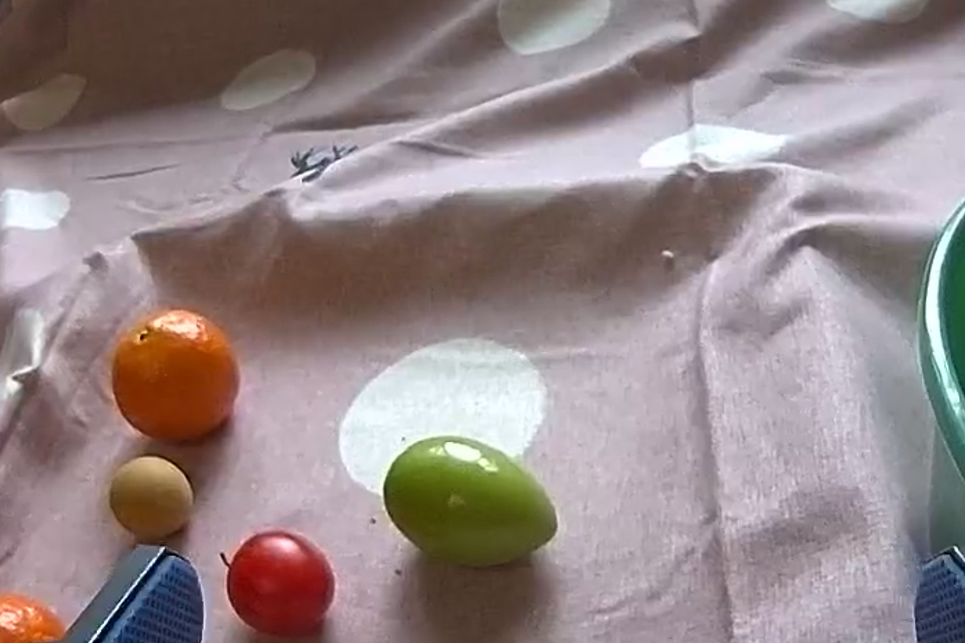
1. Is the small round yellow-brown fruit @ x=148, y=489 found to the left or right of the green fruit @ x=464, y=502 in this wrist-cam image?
left
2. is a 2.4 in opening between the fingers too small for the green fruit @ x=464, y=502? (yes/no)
no
